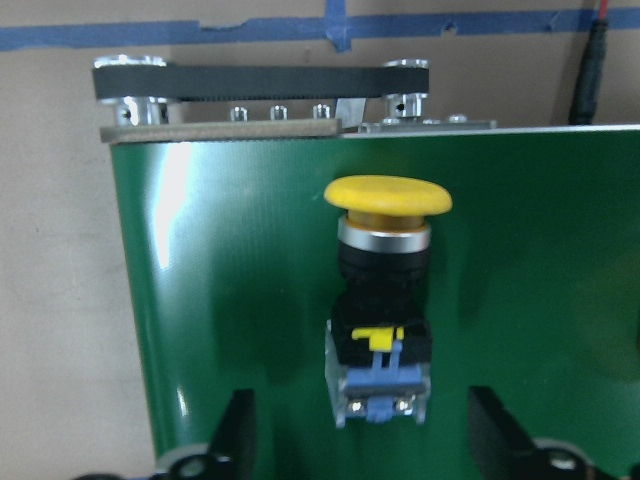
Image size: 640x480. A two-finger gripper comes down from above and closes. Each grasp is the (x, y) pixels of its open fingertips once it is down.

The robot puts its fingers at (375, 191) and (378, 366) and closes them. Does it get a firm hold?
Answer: No

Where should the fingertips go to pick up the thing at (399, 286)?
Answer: [[299, 301], [447, 305]]

